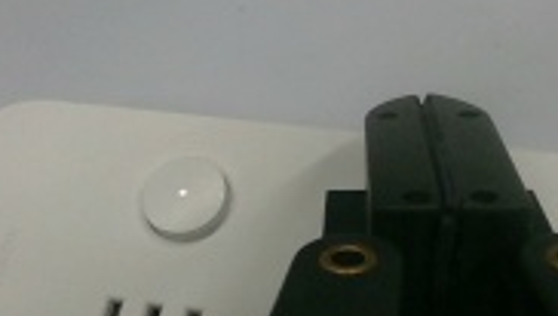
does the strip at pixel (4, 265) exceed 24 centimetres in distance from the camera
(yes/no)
no
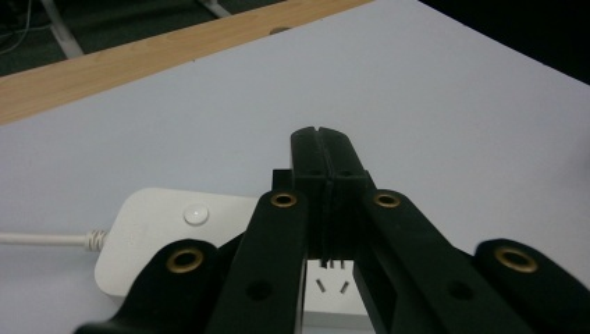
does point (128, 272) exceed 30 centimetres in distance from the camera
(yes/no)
no
